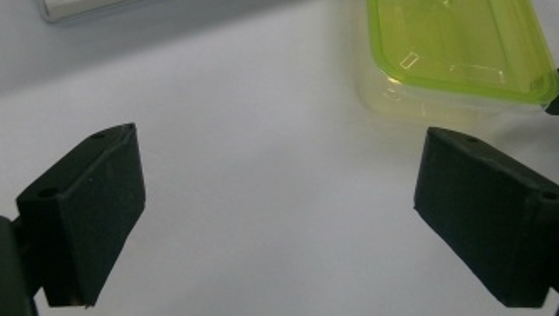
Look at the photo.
- Measure how far the surface at x=161, y=286 and the surface at x=434, y=168 are from each other. Measure in cm. Round it. Format: JSON
- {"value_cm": 14}
- What is the distance between the surface at x=49, y=64 and the surface at x=554, y=238, measured point to point? Measure in cm. Round it. Format: JSON
- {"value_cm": 26}
- Find the depth of the surface at x=501, y=131. Measure in cm. Round it. Format: JSON
- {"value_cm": 26}
- How far back from the lens is the surface at x=194, y=14? Measure in cm. Round it. Format: JSON
- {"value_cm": 26}
